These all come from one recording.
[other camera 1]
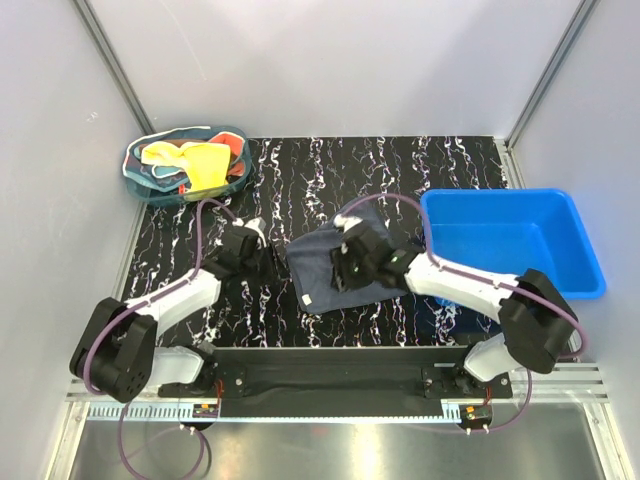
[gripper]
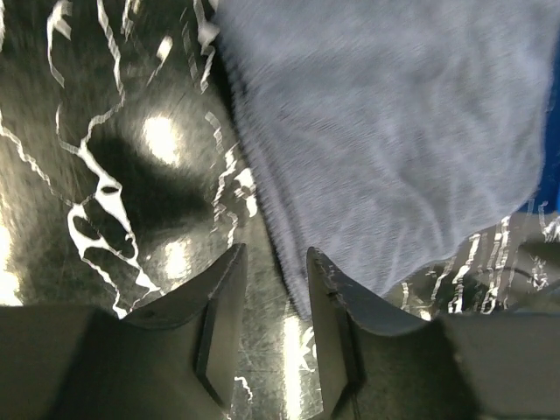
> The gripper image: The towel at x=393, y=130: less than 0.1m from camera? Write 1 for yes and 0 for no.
0
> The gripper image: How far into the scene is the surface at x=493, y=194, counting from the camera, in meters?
0.309m
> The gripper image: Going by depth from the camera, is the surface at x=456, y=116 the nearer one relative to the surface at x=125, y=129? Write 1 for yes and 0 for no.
0
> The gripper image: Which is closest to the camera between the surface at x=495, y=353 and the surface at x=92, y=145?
the surface at x=495, y=353
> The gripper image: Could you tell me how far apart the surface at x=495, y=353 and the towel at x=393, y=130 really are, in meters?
0.214m
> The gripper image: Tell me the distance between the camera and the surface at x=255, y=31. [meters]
0.165m
